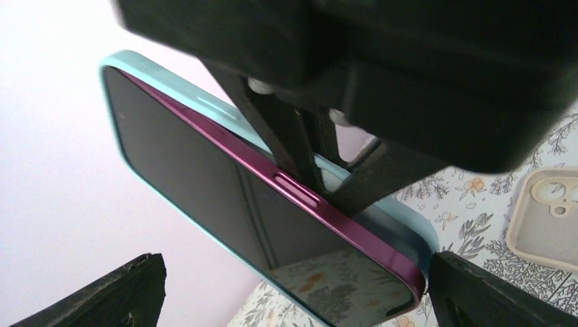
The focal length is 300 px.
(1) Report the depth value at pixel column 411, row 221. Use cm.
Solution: around 9.3 centimeters
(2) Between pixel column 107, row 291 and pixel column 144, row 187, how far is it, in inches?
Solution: around 13.4 inches
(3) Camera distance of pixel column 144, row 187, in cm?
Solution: around 37.7 centimeters
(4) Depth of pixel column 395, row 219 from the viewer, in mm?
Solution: around 94 millimeters
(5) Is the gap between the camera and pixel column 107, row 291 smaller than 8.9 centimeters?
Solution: yes
